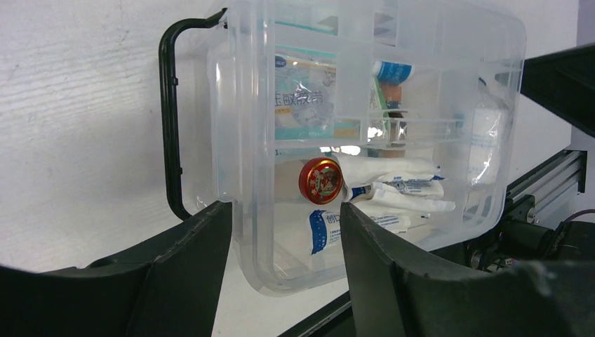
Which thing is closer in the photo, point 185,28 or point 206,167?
point 185,28

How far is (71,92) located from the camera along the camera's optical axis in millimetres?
191

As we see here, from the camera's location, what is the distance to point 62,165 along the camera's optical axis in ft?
0.64

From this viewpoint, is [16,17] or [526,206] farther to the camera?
[526,206]

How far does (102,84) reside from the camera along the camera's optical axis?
199mm

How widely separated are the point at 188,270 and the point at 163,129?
155 mm

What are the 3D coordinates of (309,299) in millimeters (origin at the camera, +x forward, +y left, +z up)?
(320, -15, -134)

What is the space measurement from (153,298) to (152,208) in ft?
0.58

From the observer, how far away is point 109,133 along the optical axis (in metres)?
0.20

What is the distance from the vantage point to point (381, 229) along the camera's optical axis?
0.10 meters

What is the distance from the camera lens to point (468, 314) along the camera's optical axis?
0.04 metres

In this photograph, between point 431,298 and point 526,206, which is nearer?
point 431,298

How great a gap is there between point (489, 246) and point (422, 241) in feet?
1.11

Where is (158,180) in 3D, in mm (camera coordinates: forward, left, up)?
(226, 102, -6)

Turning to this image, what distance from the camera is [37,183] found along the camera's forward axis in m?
0.19

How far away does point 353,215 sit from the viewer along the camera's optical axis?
0.12 m
